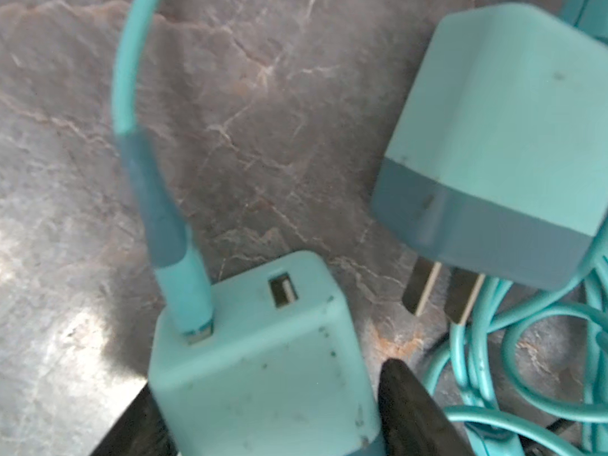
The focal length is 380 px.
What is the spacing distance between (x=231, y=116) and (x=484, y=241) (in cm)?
5.8

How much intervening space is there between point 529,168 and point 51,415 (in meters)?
0.12

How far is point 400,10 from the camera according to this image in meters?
0.08

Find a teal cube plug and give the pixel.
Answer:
(256, 395)

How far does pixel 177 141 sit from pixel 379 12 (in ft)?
0.17

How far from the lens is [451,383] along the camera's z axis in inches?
5.11

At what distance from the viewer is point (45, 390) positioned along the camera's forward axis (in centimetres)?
9.2

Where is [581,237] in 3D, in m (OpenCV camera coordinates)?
(0.060, 0.001, 0.086)

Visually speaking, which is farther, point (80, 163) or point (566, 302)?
point (566, 302)

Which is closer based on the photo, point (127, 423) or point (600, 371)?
point (127, 423)

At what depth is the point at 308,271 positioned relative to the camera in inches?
3.34

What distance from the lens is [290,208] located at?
91 millimetres

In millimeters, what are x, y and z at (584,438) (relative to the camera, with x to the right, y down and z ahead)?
(84, 58, 129)

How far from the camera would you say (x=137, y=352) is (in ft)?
0.31

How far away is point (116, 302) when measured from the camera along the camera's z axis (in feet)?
0.29

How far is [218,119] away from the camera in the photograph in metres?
0.08

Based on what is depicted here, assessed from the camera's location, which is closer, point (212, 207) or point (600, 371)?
point (212, 207)

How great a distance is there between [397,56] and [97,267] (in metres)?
0.08
